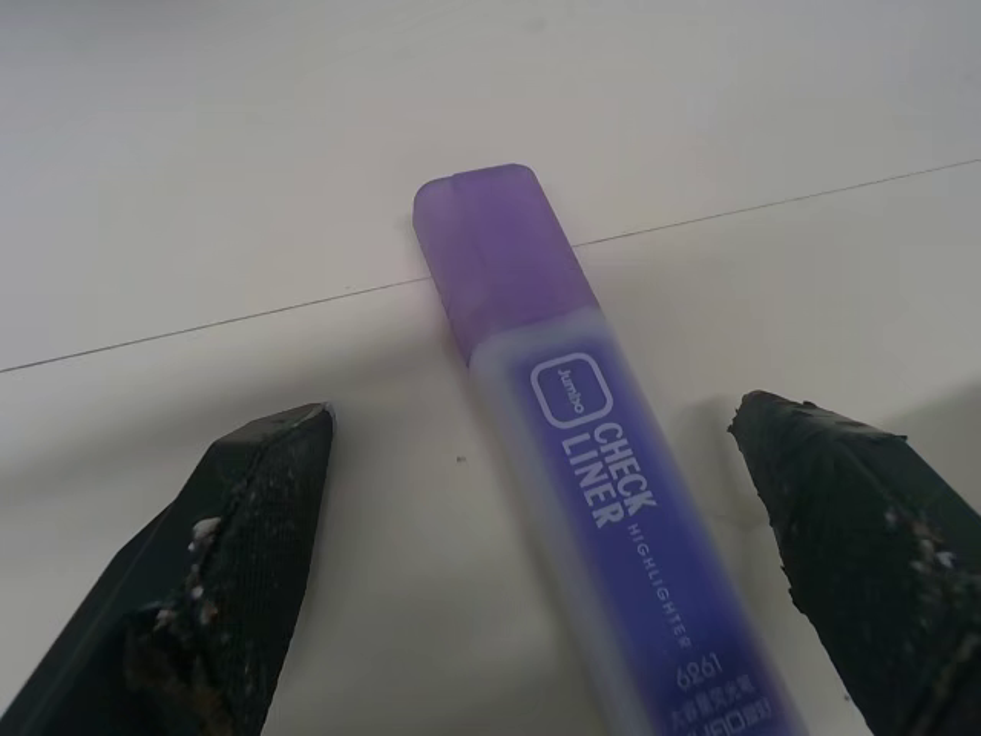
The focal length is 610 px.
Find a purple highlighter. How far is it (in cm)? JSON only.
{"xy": [590, 505], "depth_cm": 9.1}
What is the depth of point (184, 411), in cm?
10.7
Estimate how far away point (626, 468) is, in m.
0.095
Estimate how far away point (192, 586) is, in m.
0.058
